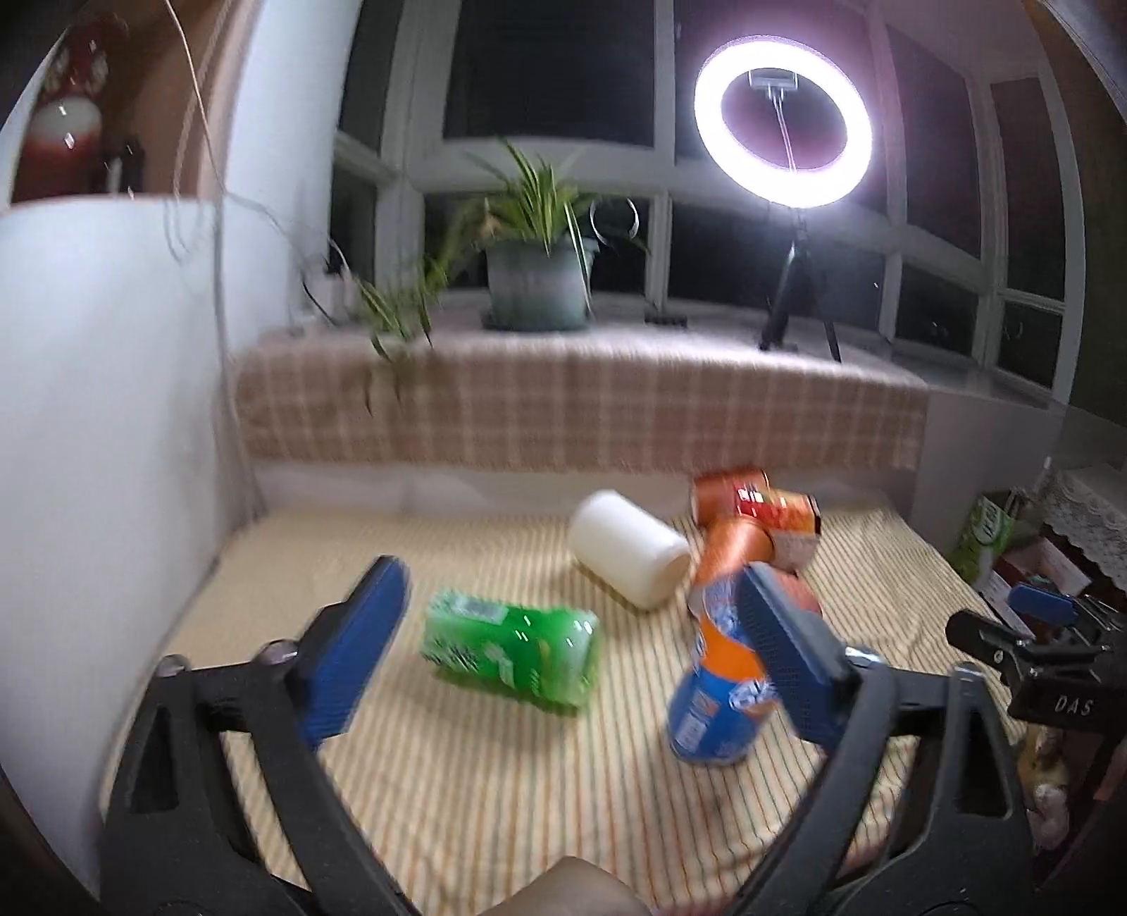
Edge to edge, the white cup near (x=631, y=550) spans 7.4 cm.
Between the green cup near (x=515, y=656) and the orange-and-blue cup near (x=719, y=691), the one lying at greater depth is the green cup.
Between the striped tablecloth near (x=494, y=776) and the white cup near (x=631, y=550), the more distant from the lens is the white cup.
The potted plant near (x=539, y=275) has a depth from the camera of 49.0 cm.
